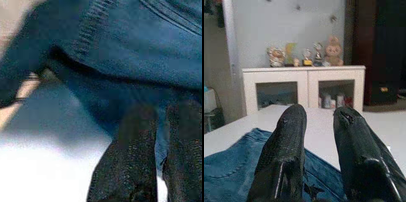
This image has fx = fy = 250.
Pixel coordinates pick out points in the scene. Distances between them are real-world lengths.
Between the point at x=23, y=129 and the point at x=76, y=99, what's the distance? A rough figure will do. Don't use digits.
Four centimetres
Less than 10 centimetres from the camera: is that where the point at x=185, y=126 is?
Yep
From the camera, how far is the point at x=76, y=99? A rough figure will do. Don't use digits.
Twenty centimetres
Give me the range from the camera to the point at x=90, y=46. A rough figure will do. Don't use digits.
Eighteen centimetres
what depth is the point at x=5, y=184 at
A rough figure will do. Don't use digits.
Sixteen centimetres
